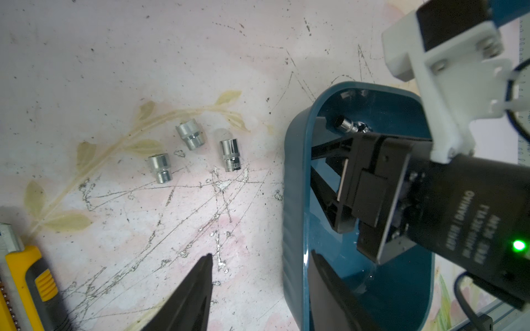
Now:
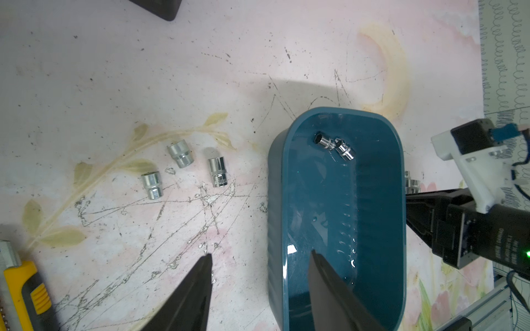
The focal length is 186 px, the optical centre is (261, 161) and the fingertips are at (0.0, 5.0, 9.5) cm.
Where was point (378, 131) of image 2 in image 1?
[407, 113]
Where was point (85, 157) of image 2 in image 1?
[88, 136]
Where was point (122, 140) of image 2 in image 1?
[127, 119]
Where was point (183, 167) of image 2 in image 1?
[194, 149]
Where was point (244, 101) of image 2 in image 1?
[259, 79]
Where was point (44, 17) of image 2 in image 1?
out of view
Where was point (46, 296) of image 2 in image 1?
[52, 282]
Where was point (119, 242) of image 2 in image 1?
[127, 229]
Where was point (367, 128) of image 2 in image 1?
[394, 110]
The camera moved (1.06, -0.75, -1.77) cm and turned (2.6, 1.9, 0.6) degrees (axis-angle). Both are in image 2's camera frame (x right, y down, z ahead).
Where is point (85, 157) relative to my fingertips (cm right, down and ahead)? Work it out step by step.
In image 1: (88, 136)
Lens distortion: small, but non-square pixels can throw off triangulation
Depth by eye ≈ 16.6 cm
Right of the camera = (x - centre x) * depth / focal length = (85 - 261) * 16.6 / 186 = -15.7 cm
Down from the camera = (y - centre y) * depth / focal length = (157 - 161) * 16.6 / 186 = -0.4 cm
Offset = (right, down, depth) - fingertips = (-15.7, -0.4, 16.6) - (0.0, 5.0, 9.5) = (-15.7, -5.4, 7.1) cm
Would closing now pinch that exact spot? no
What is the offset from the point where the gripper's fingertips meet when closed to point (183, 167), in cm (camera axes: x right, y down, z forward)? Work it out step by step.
In image 1: (194, 149)
Lens distortion: small
Without the rotation = (194, 149) rotated by (-2.6, -1.9, -0.6) degrees = (187, 158)
Parallax in y = 158 - 167 = -9 px, too small to triangulate
Depth by eye ≈ 18.5 cm
Right of the camera = (x - centre x) * depth / focal length = (183 - 261) * 18.5 / 186 = -7.8 cm
Down from the camera = (y - centre y) * depth / focal length = (167 - 161) * 18.5 / 186 = 0.6 cm
Offset = (right, down, depth) - fingertips = (-7.8, 0.6, 18.5) - (0.0, 5.0, 9.5) = (-7.8, -4.4, 9.0) cm
Would closing now pinch that exact spot? no
